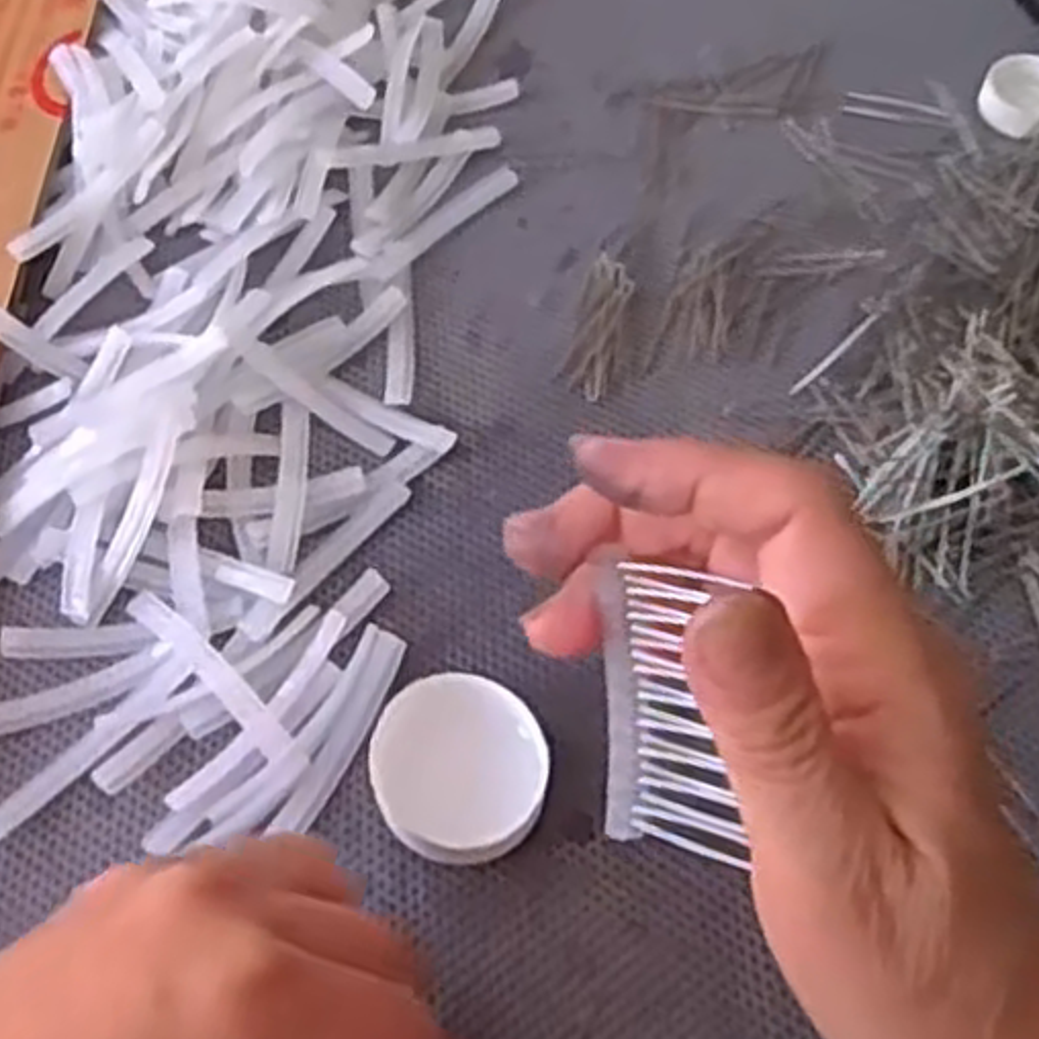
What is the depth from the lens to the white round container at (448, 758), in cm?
33.1
